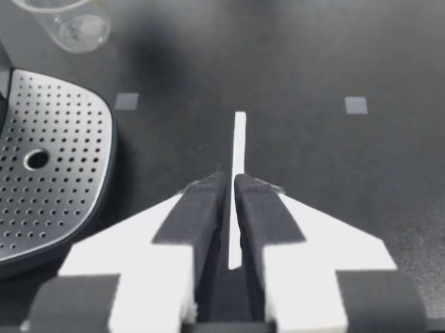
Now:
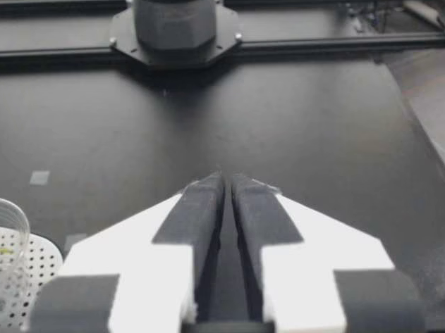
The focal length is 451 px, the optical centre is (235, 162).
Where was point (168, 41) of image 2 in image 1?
out of view
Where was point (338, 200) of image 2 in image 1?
[430, 84]
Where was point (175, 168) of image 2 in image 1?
[241, 29]
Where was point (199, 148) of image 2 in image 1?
[270, 9]
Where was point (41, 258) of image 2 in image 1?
[89, 113]
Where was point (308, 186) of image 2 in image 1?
[396, 64]
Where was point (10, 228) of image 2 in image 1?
[56, 78]
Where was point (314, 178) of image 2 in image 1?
[405, 55]
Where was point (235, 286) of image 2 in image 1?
[298, 167]
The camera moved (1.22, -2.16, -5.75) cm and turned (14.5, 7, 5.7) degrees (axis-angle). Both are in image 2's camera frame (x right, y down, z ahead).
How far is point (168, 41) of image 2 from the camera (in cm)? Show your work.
Same point in image 1: out of view, so can't triangulate
Estimated depth ≈ 64.3 cm
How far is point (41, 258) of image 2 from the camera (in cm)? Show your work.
Same point in image 1: (89, 113)
Lens distortion: small
With the camera's turn undone = (89, 113) rotated by (-14.5, -7, -5.7) degrees = (25, 247)
Parallax in x = 25 − 41 = -16 px
Pixels from centre = 25 − 235 = -210 px
Depth = (focal length × move right − pixels from centre × move ahead) / parallax = (451 × 1.22 − (-210) × (-5.75)) / (-16) = (550.22 − 1207.5) / (-16) = -657.28 / (-16) = 41.1 cm
